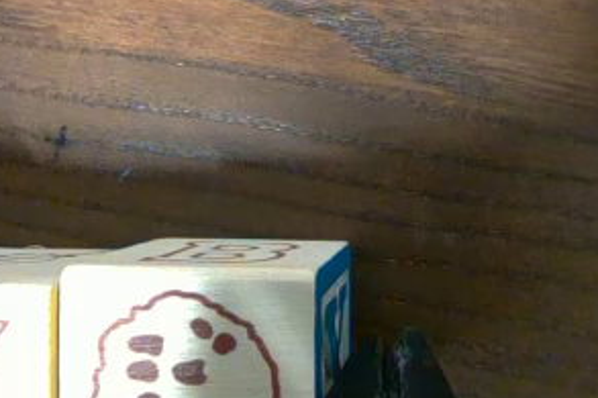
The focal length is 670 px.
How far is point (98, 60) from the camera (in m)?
0.108
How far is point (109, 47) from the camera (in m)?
0.107
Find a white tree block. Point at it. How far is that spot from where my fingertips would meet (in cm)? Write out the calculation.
Where the fingertips would meet: at (370, 389), depth ≈ 9.5 cm
White tree block: at (207, 341), depth ≈ 7.3 cm
Ahead = object depth − fingertip depth = 7.3 − 9.5 = -2.2 cm
Right of the fingertips ≈ -1.8 cm
Down from the fingertips ≈ -1.3 cm
Total distance = √(ahead² + right² + down²) = √((-2.2)² + (-1.8)² + (-1.3)²) = 3.1 cm
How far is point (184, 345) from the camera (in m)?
0.074
